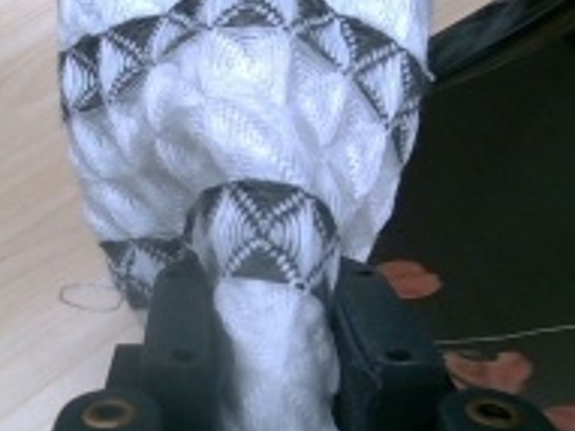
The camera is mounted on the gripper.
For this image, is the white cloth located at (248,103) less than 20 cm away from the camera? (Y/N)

Y

